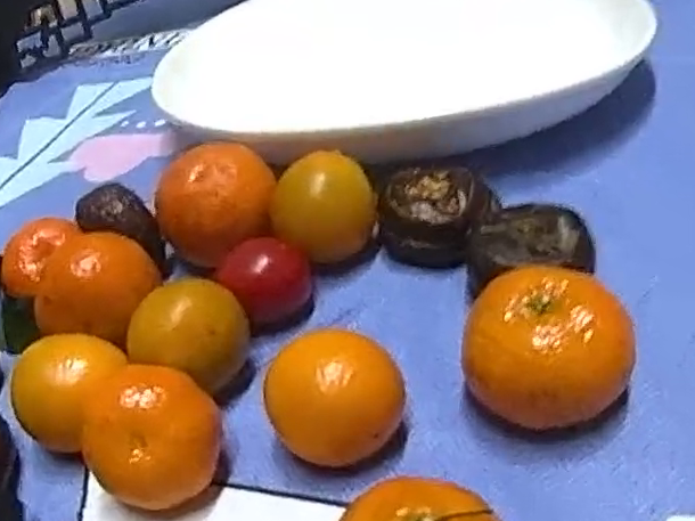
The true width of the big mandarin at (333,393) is 0.034 m.
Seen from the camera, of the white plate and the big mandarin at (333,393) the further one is the white plate.
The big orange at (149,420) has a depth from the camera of 0.169 m.
